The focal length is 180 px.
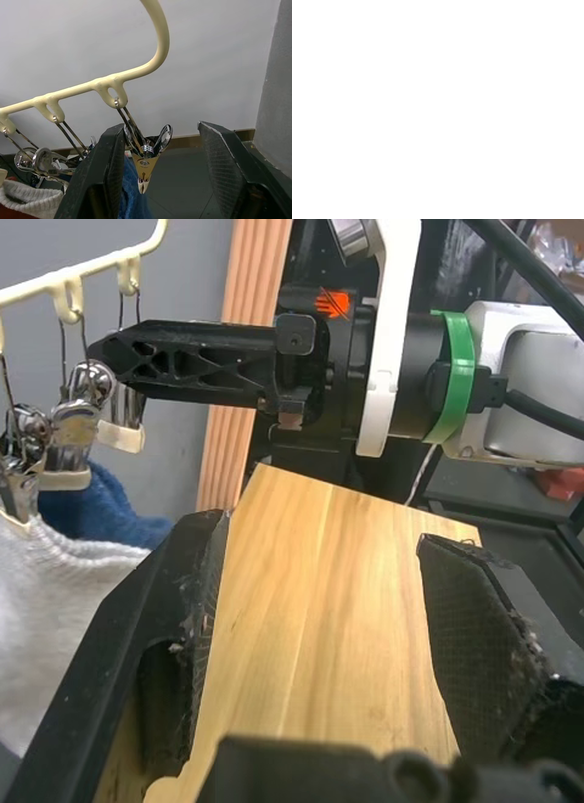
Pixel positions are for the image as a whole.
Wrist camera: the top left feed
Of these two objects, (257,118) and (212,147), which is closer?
(212,147)

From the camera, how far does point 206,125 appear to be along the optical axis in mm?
98

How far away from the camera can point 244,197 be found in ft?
0.20

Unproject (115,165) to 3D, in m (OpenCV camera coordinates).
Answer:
(-0.013, 0.022, 0.073)

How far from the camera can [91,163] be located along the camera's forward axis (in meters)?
0.07

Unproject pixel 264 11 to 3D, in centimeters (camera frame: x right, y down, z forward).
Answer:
(44.1, -36.8, 66.2)

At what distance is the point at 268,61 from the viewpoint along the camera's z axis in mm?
768

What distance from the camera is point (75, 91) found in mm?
129

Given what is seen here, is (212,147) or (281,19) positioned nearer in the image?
(212,147)

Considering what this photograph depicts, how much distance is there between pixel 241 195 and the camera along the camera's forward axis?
6.2 cm

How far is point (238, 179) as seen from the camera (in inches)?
2.48

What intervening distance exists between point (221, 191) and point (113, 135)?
0.05 metres

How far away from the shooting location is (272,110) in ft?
2.69

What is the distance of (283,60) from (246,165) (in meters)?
0.83

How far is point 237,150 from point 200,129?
3.7 centimetres

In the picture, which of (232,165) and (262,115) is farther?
(262,115)

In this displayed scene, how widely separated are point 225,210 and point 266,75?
2.986 feet

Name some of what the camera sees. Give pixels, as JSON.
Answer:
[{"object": "empty end clip", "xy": [145, 160]}]
